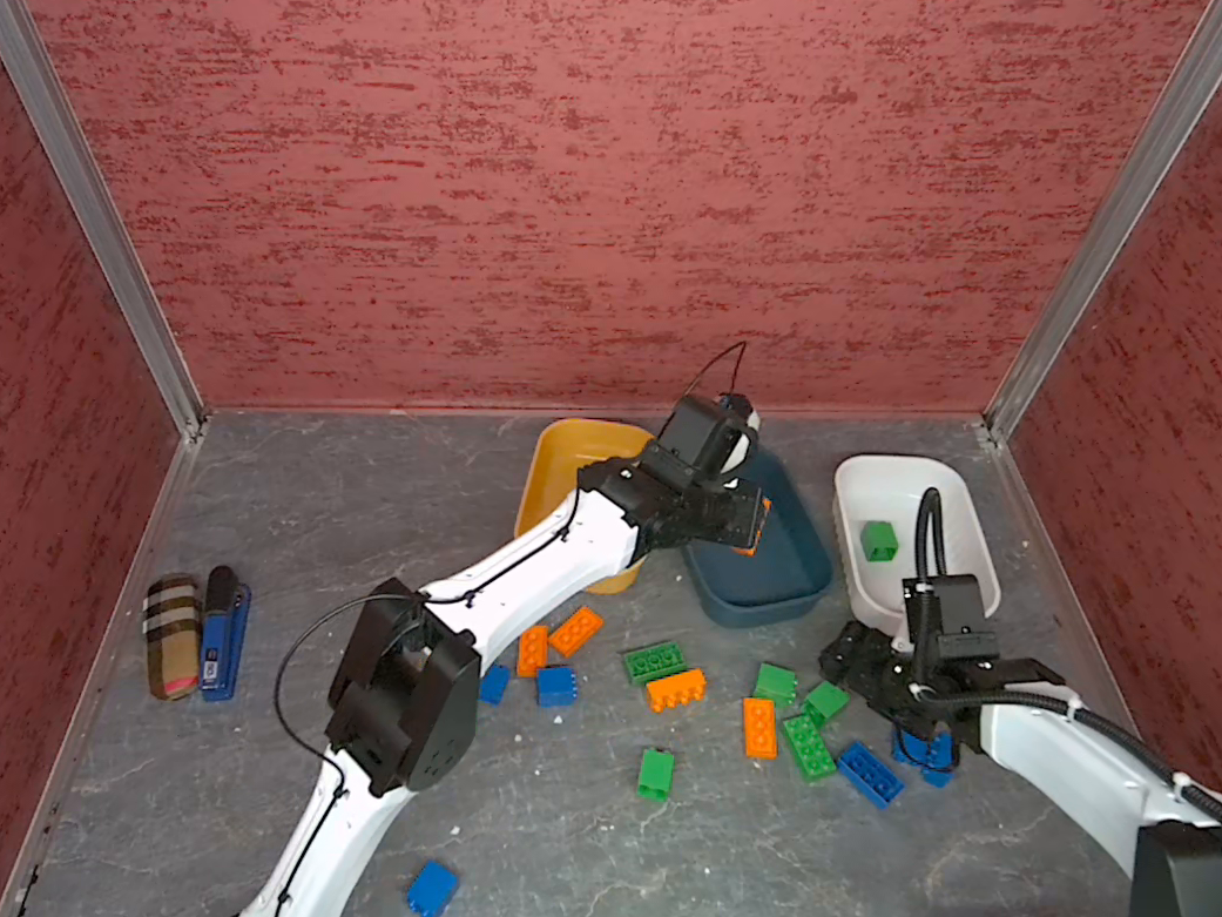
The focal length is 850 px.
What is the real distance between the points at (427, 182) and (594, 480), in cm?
48.3
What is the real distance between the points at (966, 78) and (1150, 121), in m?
0.221
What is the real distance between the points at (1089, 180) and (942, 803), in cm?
73.1
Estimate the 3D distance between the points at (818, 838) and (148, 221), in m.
1.041
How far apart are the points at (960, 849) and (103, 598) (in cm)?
101.8
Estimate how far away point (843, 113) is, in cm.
92.1
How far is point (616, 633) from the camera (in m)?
1.016
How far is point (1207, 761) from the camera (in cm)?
88.7
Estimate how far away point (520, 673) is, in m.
0.969
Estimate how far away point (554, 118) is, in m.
0.921
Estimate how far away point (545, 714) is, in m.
0.943
